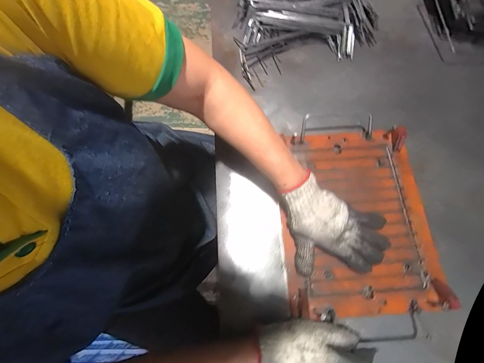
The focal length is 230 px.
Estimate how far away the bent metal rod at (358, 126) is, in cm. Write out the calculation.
Endpoints: (301, 128), (372, 129)
Actual size ≈ 13.3 cm
Size in pixels = √((372 - 301)² + (129 - 128)²) = 71 px
Depth = focal length × actual size / size in pixels = 230 × 13.3 / 71 = 43.1 cm
